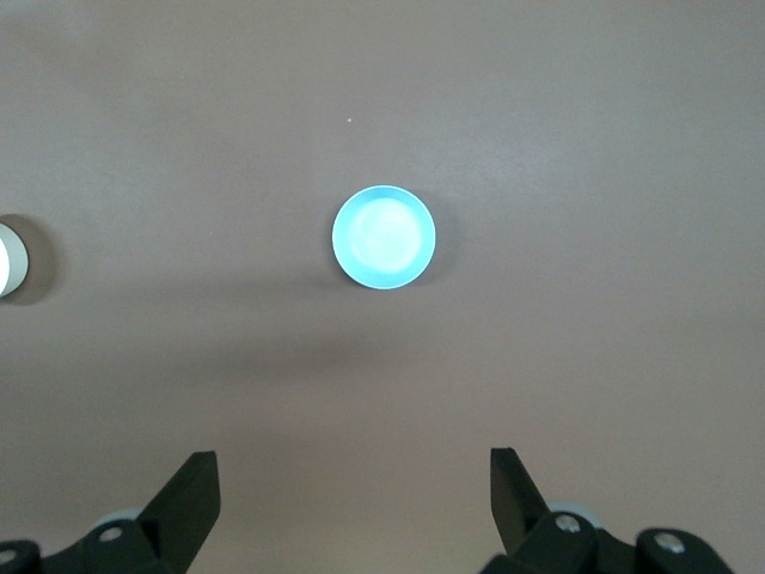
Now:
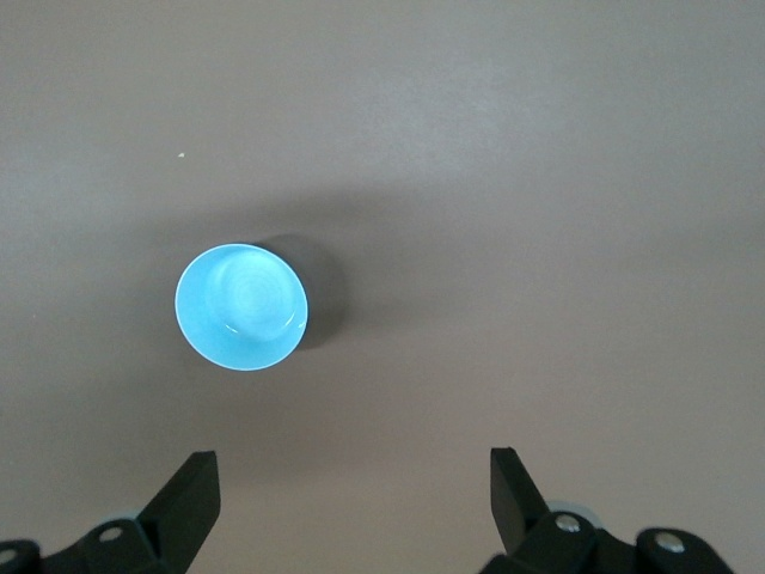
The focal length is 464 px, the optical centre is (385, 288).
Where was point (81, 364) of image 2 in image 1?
[234, 275]
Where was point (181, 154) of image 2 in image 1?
[348, 119]
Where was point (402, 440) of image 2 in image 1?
[481, 375]
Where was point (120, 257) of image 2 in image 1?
[285, 192]
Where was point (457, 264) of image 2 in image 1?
[546, 231]
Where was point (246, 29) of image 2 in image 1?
[416, 34]
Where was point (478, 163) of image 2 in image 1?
[574, 153]
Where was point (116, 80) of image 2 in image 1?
[313, 60]
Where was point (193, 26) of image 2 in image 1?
[377, 28]
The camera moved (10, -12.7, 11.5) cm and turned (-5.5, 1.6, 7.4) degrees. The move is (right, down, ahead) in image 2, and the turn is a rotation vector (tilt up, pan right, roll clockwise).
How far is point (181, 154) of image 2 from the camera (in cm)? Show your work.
Match in image 1: (348, 119)
Lens distortion: small
Corrected for the turn = (348, 119) rotated by (5.5, -1.6, -7.4) degrees = (308, 73)
Shift in x = 308 - 181 = 127 px
Pixels from centre = 308 - 385 = -77 px
Depth = (focal length · move right - pixels from centre · move ahead) / shift = (464 · 10 - (-77) · 11.5) / 127 = (4640 - (-885.5)) / 127 = 5525.5 / 127 = 43.5 cm
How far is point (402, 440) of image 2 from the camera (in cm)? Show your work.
Match in image 1: (481, 375)
Lens distortion: small
Corrected for the turn = (481, 375) rotated by (5.5, -1.6, -7.4) degrees = (474, 317)
Shift in y = 317 - 440 = -123 px
Pixels from centre = 317 - 288 = 29 px
Depth = (focal length · move down - pixels from centre · move ahead) / shift = (464 · (-12.7) - 29 · 11.5) / (-123) = (-5892.8 - 333.5) / (-123) = -6226.3 / (-123) = 50.6 cm
